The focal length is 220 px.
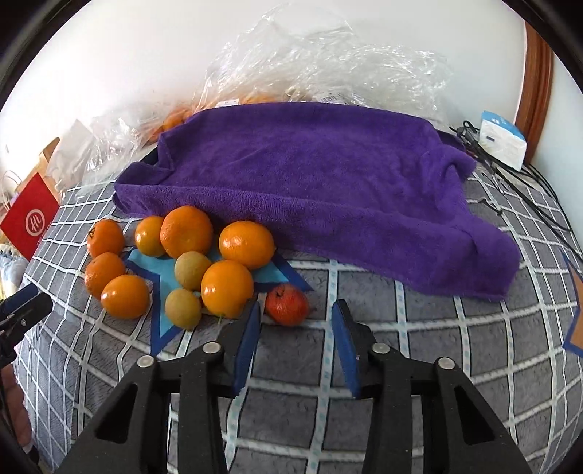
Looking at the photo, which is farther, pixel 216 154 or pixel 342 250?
pixel 216 154

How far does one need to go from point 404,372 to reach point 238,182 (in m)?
0.197

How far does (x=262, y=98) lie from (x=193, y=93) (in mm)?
210

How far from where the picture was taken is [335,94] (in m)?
0.265

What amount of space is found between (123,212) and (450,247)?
1.000 feet

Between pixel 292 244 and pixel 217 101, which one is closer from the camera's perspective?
pixel 292 244

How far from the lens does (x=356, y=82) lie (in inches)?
10.84

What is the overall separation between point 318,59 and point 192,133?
242mm

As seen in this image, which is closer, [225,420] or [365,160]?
[225,420]

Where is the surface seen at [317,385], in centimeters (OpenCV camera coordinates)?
(1.1, 7.0, 9.9)

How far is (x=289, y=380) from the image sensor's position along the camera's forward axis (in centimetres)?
10.2

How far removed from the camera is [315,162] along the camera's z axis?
21.0 cm

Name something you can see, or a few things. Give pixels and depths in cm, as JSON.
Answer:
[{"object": "small red fruit", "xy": [288, 305], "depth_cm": 11.3}, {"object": "checked tablecloth", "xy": [419, 346], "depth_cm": 10.4}, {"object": "purple towel", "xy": [328, 175], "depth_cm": 19.4}]

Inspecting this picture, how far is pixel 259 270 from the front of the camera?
0.146 metres

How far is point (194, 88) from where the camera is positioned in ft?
1.185

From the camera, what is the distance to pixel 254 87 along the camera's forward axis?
31.4 cm

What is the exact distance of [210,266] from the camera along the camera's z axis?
133mm

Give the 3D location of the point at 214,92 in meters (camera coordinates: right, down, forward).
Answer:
(-0.149, -0.284, 0.317)
